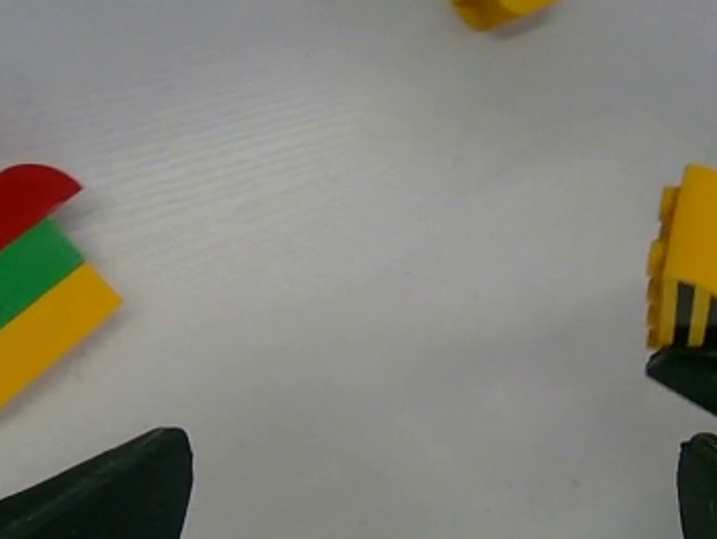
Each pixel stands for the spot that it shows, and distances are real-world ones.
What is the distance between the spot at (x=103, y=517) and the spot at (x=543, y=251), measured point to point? 351 mm
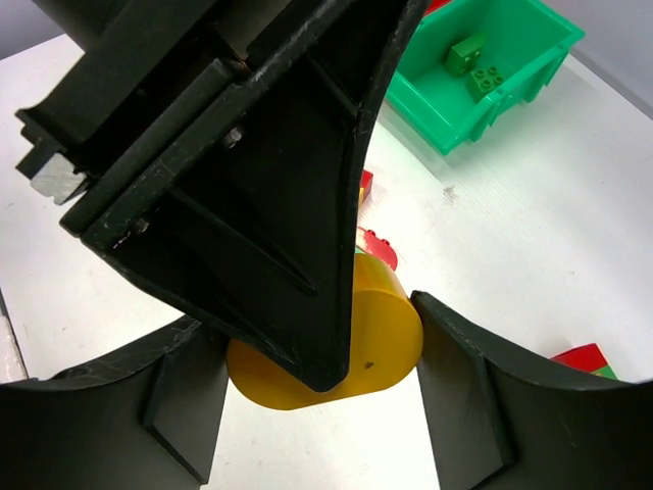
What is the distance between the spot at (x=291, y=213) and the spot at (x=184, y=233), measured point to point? 25 mm
